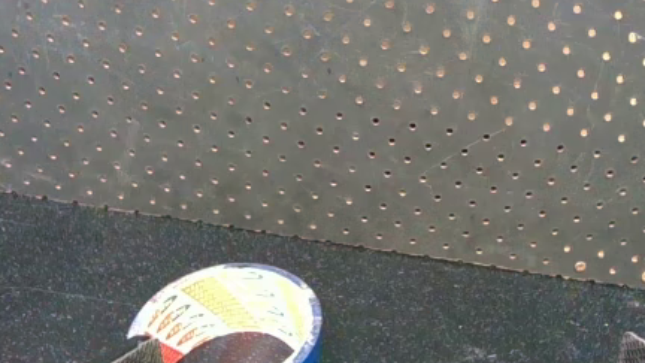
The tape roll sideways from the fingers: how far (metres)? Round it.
For the tape roll: 0.10 m to the left.

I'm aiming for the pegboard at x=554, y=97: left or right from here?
It's right for the pegboard.

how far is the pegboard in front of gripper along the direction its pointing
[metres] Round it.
0.24 m in the pointing direction.

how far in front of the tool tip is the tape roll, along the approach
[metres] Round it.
Looks like 0.14 m.

